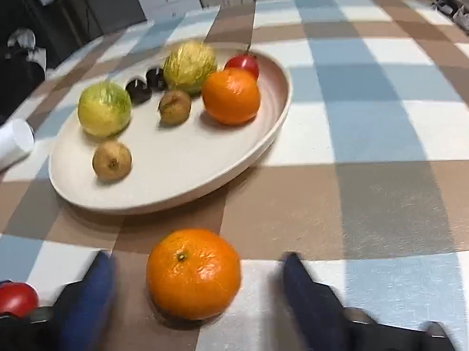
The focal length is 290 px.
Q1. I need the width of the orange near [194, 269].
A1. Approximately 0.039 m.

Q2. Using depth, how far is the orange near [194, 269] from the plate near [181, 164]?
A2. Approximately 0.099 m.

Q3. Check which of the orange near [194, 269] and the plate near [181, 164] is farther from the camera.
A3. The plate.

Q4. How far does the tomato near [17, 299] lie from the point of view of this shot?
A4. Approximately 0.114 m.

